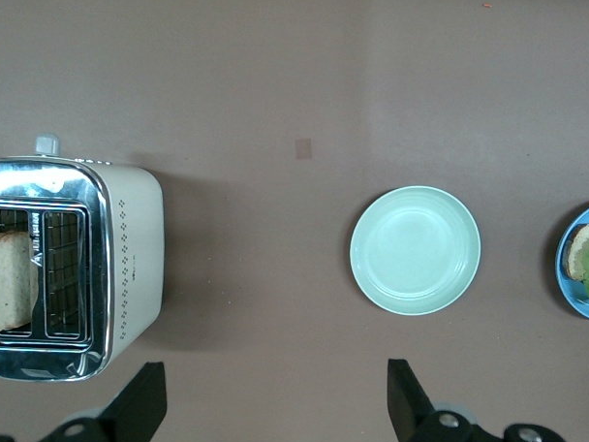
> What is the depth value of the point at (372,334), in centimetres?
59.9 centimetres
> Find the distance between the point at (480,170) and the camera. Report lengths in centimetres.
57.3 centimetres
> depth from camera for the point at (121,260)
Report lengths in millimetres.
429 millimetres
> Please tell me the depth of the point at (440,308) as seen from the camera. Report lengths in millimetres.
573 millimetres
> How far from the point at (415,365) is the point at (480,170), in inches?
13.0 inches
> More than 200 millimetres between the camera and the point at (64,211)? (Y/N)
Y
